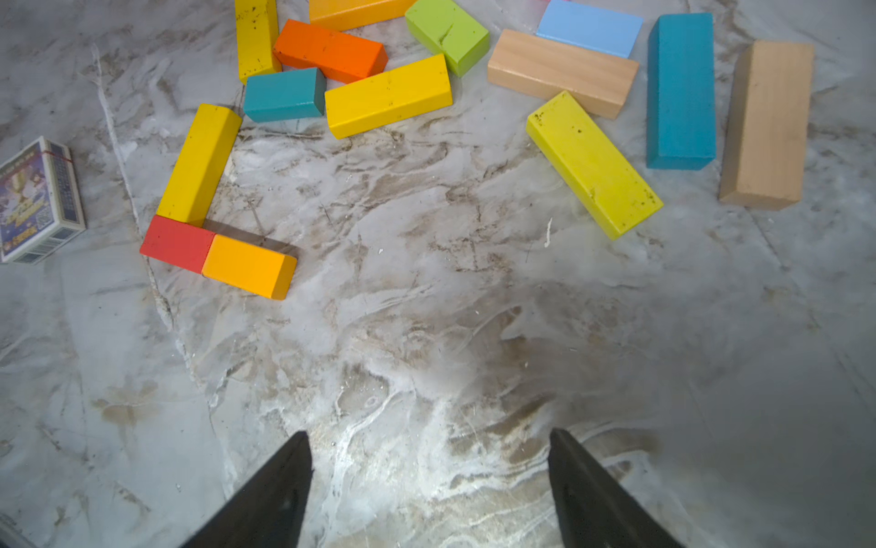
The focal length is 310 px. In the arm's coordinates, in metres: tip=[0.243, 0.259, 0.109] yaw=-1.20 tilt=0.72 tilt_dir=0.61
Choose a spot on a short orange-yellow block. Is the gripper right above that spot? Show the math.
Short orange-yellow block: at (244, 265)
Where the gripper would land: (465, 401)
Error right in the picture ≈ -0.148 m
Error up in the picture ≈ 0.080 m
Picture right, in the arm's axes = (cos(yaw), sin(yaw)) = (cos(-1.20), sin(-1.20)) = (0.362, -0.932)
Picture up, in the arm's axes = (-sin(yaw), cos(yaw)) = (0.932, 0.362)
Move = error right × picture right + error up × picture up = -0.148 × (0.362, -0.932) + 0.080 × (0.932, 0.362) = (0.021, 0.167) m
Target = tip + move = (0.243, 0.259) + (0.021, 0.167) = (0.264, 0.426) m
Distance to move = √(0.021² + 0.167²) = 0.168 m
Lined up (within 0.02 m)? 0.168 ≥ 0.02, so no
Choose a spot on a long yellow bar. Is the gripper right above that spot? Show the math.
Long yellow bar: at (406, 92)
Where the gripper would land: (465, 401)
Error right in the picture ≈ -0.034 m
Error up in the picture ≈ 0.189 m
Picture right, in the arm's axes = (cos(yaw), sin(yaw)) = (cos(-1.20), sin(-1.20)) = (0.362, -0.932)
Picture up, in the arm's axes = (-sin(yaw), cos(yaw)) = (0.932, 0.362)
Move = error right × picture right + error up × picture up = -0.034 × (0.362, -0.932) + 0.189 × (0.932, 0.362) = (0.164, 0.100) m
Target = tip + move = (0.243, 0.259) + (0.164, 0.100) = (0.407, 0.359) m
Distance to move = √(0.164² + 0.100²) = 0.192 m
Lined up (within 0.02 m)? 0.192 ≥ 0.02, so no
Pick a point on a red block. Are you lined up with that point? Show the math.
Red block: at (178, 242)
Where the gripper would land: (465, 401)
Error right in the picture ≈ -0.205 m
Error up in the picture ≈ 0.098 m
Picture right, in the arm's axes = (cos(yaw), sin(yaw)) = (cos(-1.20), sin(-1.20)) = (0.362, -0.932)
Picture up, in the arm's axes = (-sin(yaw), cos(yaw)) = (0.932, 0.362)
Move = error right × picture right + error up × picture up = -0.205 × (0.362, -0.932) + 0.098 × (0.932, 0.362) = (0.017, 0.227) m
Target = tip + move = (0.243, 0.259) + (0.017, 0.227) = (0.260, 0.486) m
Distance to move = √(0.017² + 0.227²) = 0.228 m
Lined up (within 0.02 m)? 0.228 ≥ 0.02, so no
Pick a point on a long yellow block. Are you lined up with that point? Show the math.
Long yellow block: at (618, 198)
Where the gripper would land: (465, 401)
Error right in the picture ≈ 0.092 m
Error up in the picture ≈ 0.108 m
Picture right, in the arm's axes = (cos(yaw), sin(yaw)) = (cos(-1.20), sin(-1.20)) = (0.362, -0.932)
Picture up, in the arm's axes = (-sin(yaw), cos(yaw)) = (0.932, 0.362)
Move = error right × picture right + error up × picture up = 0.092 × (0.362, -0.932) + 0.108 × (0.932, 0.362) = (0.134, -0.047) m
Target = tip + move = (0.243, 0.259) + (0.134, -0.047) = (0.377, 0.212) m
Distance to move = √(0.134² + (-0.047)²) = 0.142 m
Lined up (within 0.02 m)? 0.142 ≥ 0.02, so no
